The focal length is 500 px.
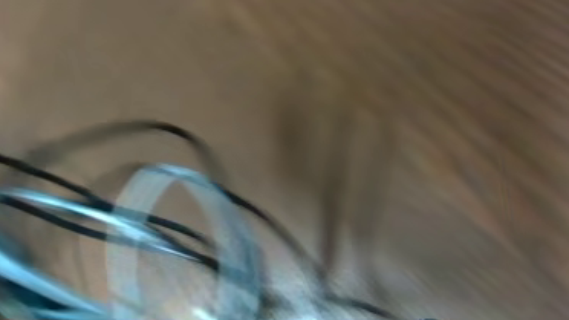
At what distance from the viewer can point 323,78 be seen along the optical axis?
1.178 feet

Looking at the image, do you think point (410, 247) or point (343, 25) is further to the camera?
point (343, 25)

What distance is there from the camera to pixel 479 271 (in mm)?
290

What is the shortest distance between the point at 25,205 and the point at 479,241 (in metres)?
0.407

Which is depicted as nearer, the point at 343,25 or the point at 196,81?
the point at 343,25

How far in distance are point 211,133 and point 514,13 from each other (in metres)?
0.210

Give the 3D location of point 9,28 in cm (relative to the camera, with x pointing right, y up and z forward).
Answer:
(-31.9, 15.5, 54.6)

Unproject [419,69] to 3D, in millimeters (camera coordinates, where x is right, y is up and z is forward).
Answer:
(82, 55, 332)

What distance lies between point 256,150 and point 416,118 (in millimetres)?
111

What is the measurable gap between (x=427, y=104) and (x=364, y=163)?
5.0 centimetres

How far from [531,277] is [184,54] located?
29.6cm

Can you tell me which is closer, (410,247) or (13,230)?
(410,247)

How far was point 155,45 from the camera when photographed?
17.21 inches

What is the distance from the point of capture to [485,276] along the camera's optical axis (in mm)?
288

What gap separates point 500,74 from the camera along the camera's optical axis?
31.2cm

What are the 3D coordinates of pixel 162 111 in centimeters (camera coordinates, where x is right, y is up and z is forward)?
(-10.3, 4.2, 41.5)

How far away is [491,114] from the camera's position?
308 millimetres

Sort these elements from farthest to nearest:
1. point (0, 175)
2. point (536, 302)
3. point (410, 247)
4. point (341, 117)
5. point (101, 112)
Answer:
point (0, 175)
point (101, 112)
point (341, 117)
point (410, 247)
point (536, 302)

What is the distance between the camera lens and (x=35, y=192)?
464 millimetres

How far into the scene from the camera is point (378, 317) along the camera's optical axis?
0.305m

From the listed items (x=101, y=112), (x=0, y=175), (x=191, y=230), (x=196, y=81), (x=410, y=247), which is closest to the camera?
(x=410, y=247)

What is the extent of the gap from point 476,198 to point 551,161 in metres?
0.040

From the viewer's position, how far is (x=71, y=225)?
17.00 inches
